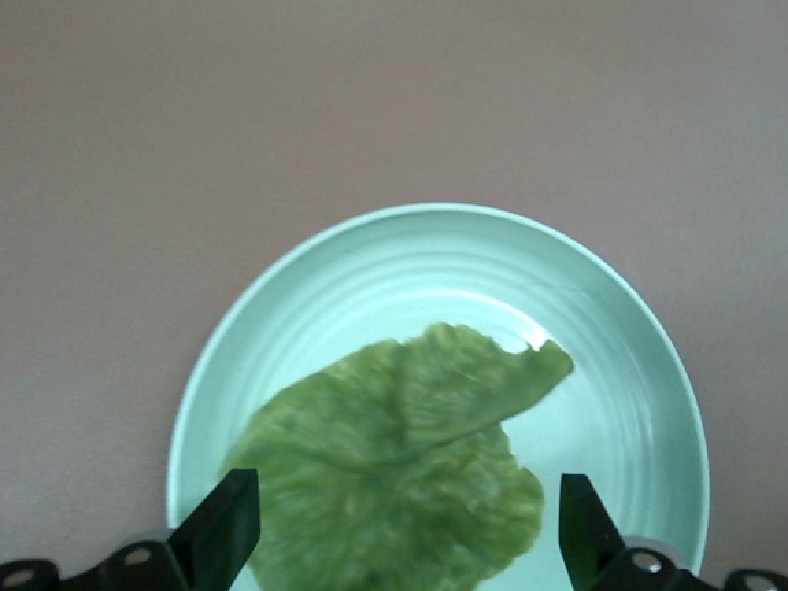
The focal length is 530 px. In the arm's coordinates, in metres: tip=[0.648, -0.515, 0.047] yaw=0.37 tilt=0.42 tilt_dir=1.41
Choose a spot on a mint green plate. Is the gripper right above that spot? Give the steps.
Mint green plate: at (385, 273)
Spot straight below the gripper: (395, 491)
Gap right in the image: about -0.005 m
Gap up in the image: about 0.084 m
Image right, in the arm's axes = (cos(yaw), sin(yaw)) = (cos(0.37), sin(0.37)) = (0.932, 0.362)
Image up, in the arm's axes = (-sin(yaw), cos(yaw)) = (-0.362, 0.932)
Move = gap right * image right + gap up * image up = -0.005 * (0.932, 0.362) + 0.084 * (-0.362, 0.932) = (-0.035, 0.076) m
New position = tip + move = (0.648, -0.515) + (-0.035, 0.076) = (0.613, -0.439) m
Length of the move = sqrt((-0.035)^2 + 0.076^2) = 0.084 m
Lined up (within 0.02 m)? 0.084 >= 0.02, so no
